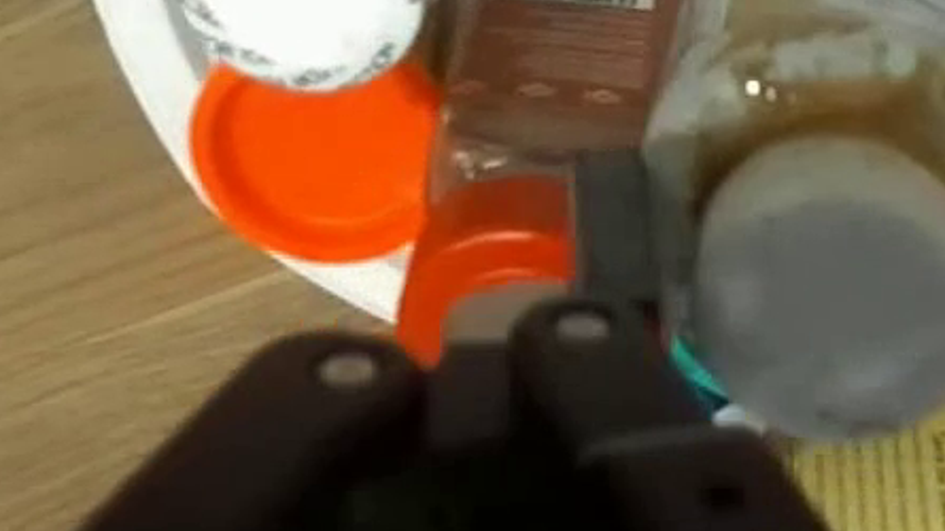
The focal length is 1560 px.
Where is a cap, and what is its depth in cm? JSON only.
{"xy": [839, 302], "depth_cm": 15.4}
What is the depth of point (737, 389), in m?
0.16
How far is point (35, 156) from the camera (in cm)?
37.6
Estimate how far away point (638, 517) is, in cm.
9.5
